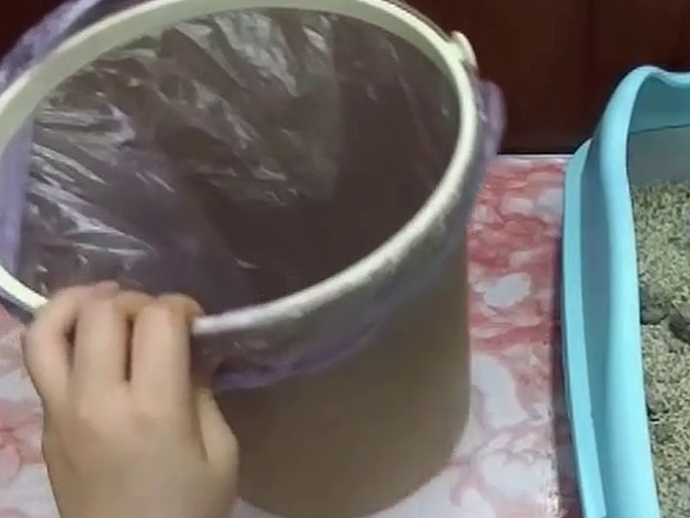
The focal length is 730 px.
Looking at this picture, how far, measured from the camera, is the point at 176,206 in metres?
0.53

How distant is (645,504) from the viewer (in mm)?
388

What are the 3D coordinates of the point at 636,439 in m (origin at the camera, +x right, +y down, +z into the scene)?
(0.173, 0.106, 0.407)

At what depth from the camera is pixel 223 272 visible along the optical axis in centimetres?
53.2

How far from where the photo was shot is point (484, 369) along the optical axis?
23.44 inches

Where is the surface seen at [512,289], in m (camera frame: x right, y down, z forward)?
(0.150, 0.025, 0.650)

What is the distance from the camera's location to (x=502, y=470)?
537 millimetres

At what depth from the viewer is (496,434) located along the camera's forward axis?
0.56 meters

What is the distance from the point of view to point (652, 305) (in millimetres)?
566

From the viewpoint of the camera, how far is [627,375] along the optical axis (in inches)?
16.61

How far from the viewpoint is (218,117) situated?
50.7 cm
